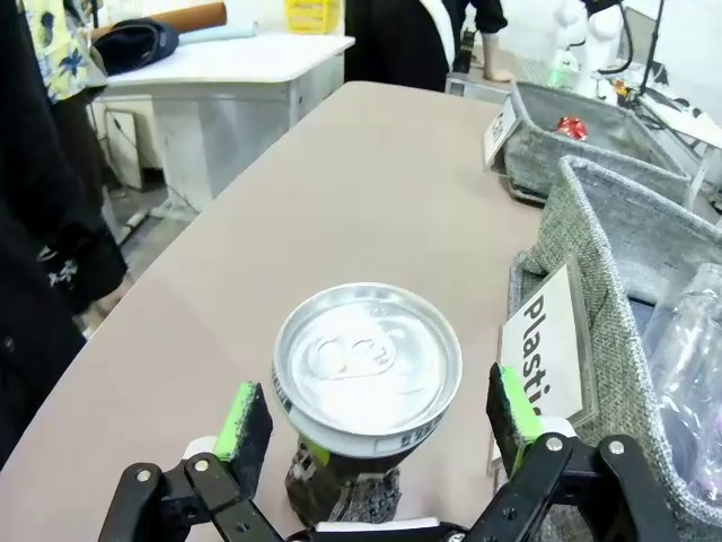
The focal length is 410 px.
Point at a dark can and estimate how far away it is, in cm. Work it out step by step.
Pixel: (367, 363)
Edge pixels: (283, 405), (450, 400)
Apparent size = √((450 - 283)² + (405 - 400)²) = 167 px
Real size ≈ 4.4 cm
Depth = focal length · real size / apparent size = 410 · 4.4 / 167 = 10.8 cm
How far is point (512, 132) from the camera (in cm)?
43.9
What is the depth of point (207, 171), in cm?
171.0
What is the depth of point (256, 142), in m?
1.928
